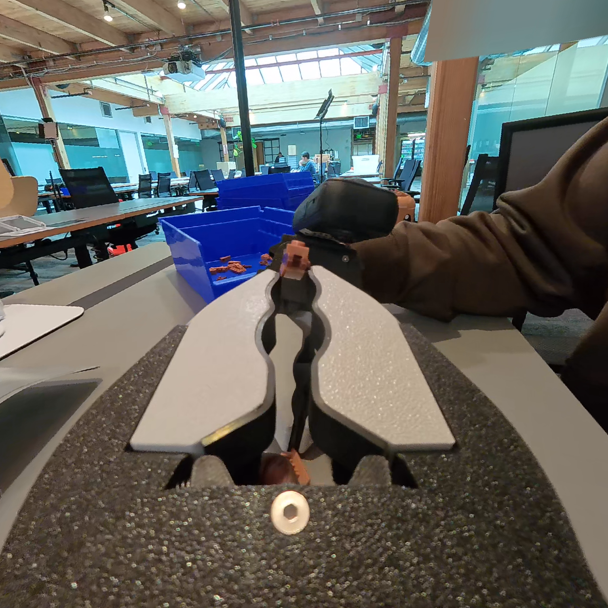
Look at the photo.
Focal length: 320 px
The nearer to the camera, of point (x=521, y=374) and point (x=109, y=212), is point (x=521, y=374).
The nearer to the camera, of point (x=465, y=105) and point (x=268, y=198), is point (x=268, y=198).
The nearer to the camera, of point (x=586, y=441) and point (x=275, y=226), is point (x=586, y=441).
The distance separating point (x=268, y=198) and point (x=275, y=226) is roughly 463 millimetres.
